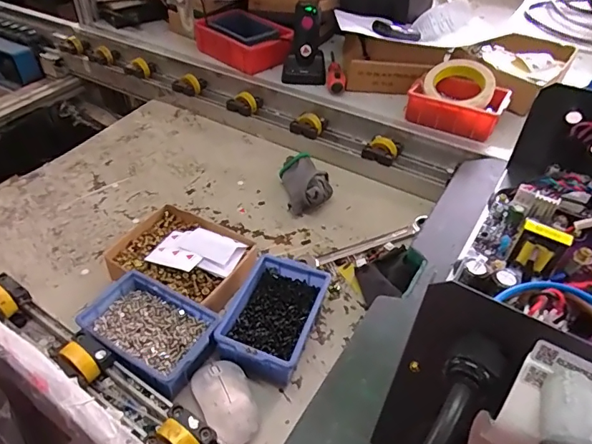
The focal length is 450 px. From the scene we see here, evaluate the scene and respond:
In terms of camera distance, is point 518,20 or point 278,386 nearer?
point 278,386

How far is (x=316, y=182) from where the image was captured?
0.706 m

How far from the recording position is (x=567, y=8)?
1.263m

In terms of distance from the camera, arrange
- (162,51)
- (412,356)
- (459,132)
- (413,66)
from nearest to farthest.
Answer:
(412,356), (459,132), (413,66), (162,51)

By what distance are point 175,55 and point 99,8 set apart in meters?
0.337

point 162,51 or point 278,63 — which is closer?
point 278,63

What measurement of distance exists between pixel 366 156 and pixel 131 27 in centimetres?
78.5

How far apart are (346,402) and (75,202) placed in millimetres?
599

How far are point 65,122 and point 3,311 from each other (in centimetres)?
73.0

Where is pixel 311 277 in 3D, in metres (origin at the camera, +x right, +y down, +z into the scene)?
(0.020, 0.072, 0.588)

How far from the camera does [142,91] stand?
3.434 ft

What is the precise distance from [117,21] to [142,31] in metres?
0.076

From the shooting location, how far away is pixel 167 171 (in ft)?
2.687

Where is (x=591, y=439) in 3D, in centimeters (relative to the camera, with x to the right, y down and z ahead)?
(11.4, 8.4, 18.5)

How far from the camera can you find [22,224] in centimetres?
73.0

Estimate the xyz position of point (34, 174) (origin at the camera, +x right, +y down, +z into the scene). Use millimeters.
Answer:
(-513, -93, 841)

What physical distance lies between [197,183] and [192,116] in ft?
0.762

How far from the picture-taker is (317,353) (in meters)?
0.550

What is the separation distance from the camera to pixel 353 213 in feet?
2.423

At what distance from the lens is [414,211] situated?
72.2 centimetres

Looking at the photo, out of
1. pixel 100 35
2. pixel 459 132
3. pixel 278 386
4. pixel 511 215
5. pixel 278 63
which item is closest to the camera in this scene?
pixel 511 215

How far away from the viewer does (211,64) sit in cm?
98.2

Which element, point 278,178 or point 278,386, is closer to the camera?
point 278,386
